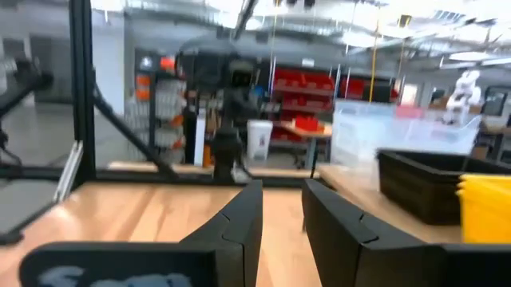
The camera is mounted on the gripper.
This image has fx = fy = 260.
In this gripper-camera shot, is the black basket at column 419, row 174 positioned more than 0.3 meters from the fingertips, measured point to point? Format: JSON
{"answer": false}

Right or left? Which way must the yellow basket at column 485, row 192 be moved for it to appear horizontally centred in the photo? Format: JSON
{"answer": "left"}

